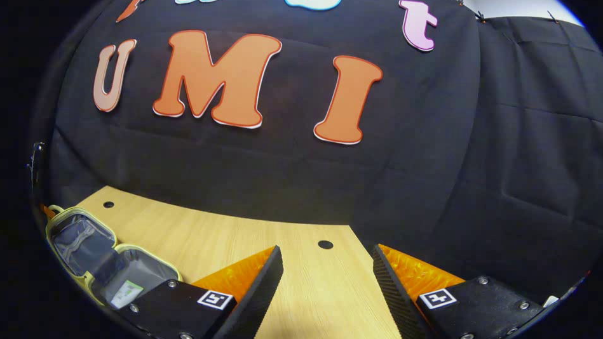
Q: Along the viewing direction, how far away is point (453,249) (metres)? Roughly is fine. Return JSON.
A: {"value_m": 0.62}
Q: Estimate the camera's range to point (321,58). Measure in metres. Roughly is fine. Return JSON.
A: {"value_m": 0.46}
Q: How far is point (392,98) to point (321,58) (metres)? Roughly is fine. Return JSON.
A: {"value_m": 0.25}
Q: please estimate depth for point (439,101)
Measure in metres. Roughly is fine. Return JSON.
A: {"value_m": 0.54}
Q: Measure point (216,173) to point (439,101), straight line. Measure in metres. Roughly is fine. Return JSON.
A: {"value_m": 0.77}
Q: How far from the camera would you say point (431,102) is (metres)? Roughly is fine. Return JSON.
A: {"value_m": 0.54}
